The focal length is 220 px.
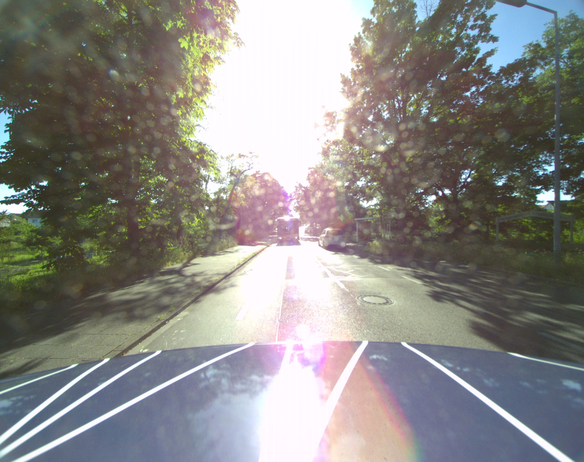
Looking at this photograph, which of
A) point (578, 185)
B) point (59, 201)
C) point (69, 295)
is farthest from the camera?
point (578, 185)

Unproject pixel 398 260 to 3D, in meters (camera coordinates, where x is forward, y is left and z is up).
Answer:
(11.16, -5.39, -1.49)

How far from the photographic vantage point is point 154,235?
9463mm

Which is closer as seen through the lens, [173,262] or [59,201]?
[59,201]

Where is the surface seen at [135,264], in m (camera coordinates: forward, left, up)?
(7.54, 5.38, -1.14)

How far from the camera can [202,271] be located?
851 centimetres

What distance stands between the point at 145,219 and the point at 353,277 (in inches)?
418

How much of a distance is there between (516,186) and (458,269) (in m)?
8.30

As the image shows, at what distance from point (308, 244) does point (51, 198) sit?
1885 cm

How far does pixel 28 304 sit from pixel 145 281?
102 inches

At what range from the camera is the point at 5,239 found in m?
9.46

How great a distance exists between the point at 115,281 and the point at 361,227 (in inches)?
708

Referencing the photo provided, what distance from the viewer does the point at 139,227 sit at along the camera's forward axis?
33.5 ft

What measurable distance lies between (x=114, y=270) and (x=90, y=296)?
1.62 m

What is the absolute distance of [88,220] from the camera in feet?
31.6

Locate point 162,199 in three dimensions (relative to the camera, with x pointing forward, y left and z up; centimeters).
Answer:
(1162, 688, 168)

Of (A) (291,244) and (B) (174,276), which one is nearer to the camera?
(B) (174,276)

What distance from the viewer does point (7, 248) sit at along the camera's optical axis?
832 cm

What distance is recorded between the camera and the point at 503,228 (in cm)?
1949

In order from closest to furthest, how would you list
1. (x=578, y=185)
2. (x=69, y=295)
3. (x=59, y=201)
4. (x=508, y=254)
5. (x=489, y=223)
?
(x=69, y=295) → (x=59, y=201) → (x=508, y=254) → (x=578, y=185) → (x=489, y=223)

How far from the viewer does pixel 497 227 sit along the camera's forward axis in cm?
1749

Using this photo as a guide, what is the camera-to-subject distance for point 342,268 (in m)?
9.03

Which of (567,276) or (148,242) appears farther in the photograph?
(148,242)
